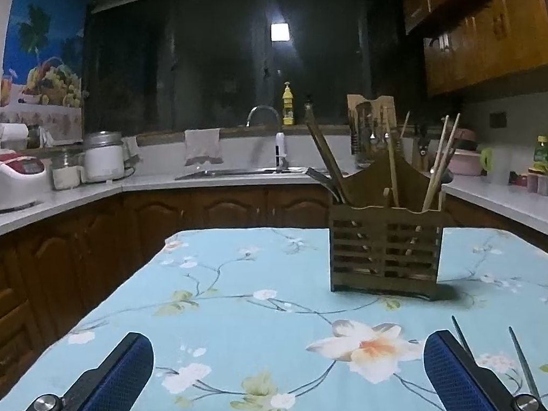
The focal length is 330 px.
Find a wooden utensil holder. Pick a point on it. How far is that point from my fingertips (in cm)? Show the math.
Where the fingertips would meet: pixel (285, 325), depth ≈ 13.1 cm
Wooden utensil holder: pixel (382, 249), depth ≈ 39.9 cm
Forward = object depth − fingertip depth = 39.9 − 13.1 = 26.8 cm
Right of the fingertips ≈ 12.1 cm
Down from the fingertips ≈ -2.3 cm
Distance = √(forward² + right² + down²) = √(26.8² + 12.1² + (-2.3)²) = 29.5 cm
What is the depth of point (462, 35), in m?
1.239
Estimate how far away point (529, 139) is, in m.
1.213
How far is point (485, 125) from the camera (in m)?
1.610
